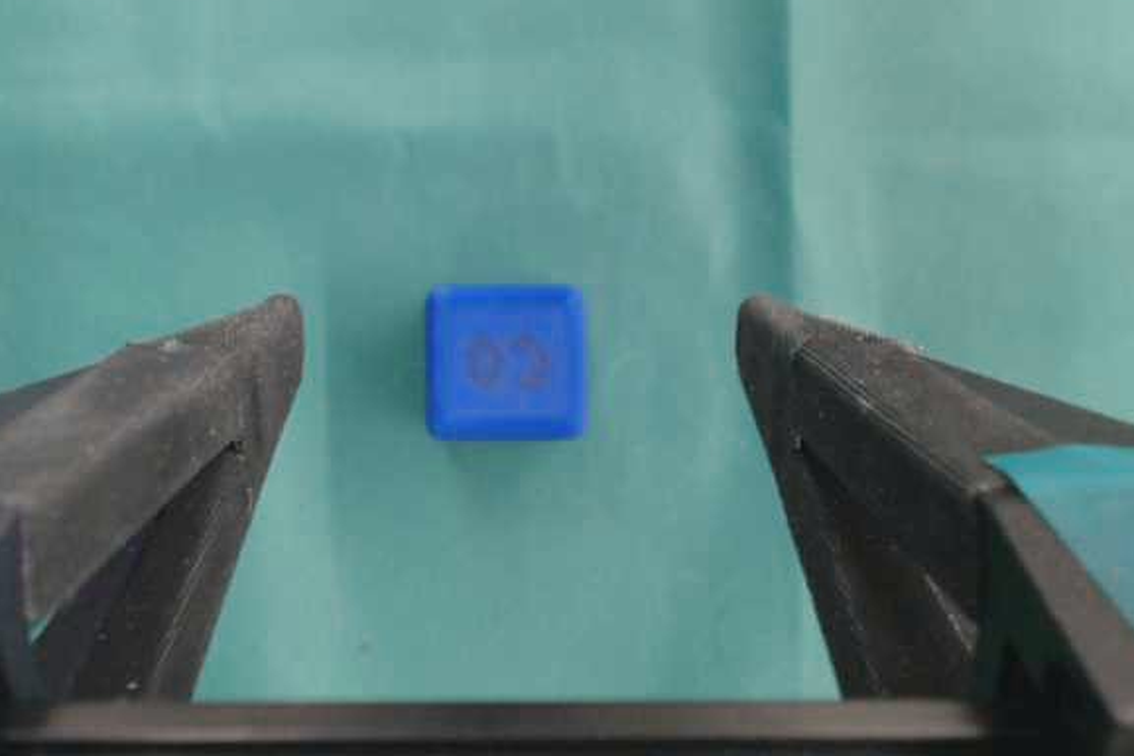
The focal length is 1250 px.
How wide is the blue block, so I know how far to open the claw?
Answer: 40 mm.
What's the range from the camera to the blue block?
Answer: 309 mm.
